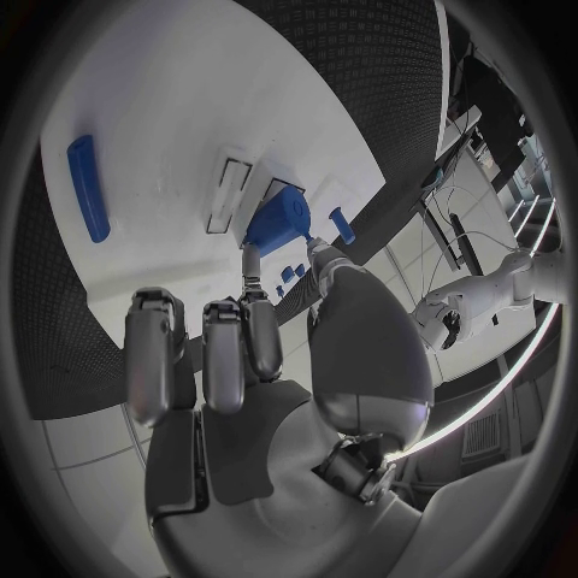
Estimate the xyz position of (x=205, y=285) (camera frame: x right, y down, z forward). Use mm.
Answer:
(-98, -3, 185)

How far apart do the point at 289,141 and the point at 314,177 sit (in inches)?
2.08

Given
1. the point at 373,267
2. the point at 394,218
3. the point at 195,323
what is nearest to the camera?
the point at 195,323

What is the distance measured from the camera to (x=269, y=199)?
4.71 inches

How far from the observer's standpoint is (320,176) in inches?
6.08

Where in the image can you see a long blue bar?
[87, 187]

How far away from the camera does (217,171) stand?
0.09 m

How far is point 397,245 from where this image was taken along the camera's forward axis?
1.10 m

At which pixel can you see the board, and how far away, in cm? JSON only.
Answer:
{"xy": [229, 195], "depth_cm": 10.5}

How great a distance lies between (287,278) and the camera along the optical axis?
0.952 feet

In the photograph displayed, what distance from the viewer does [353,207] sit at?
0.817ft

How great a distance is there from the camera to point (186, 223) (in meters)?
0.11

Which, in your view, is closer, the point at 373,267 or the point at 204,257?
the point at 204,257

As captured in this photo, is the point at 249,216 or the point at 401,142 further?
the point at 401,142

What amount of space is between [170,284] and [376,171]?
0.30 metres

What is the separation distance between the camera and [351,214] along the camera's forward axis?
10.47 inches

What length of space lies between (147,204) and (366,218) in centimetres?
41.1

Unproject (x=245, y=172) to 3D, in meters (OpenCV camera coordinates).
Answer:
(-0.027, -0.062, 0.096)

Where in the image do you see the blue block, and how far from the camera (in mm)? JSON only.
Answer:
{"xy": [277, 223], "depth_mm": 119}

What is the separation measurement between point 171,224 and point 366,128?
0.668 feet
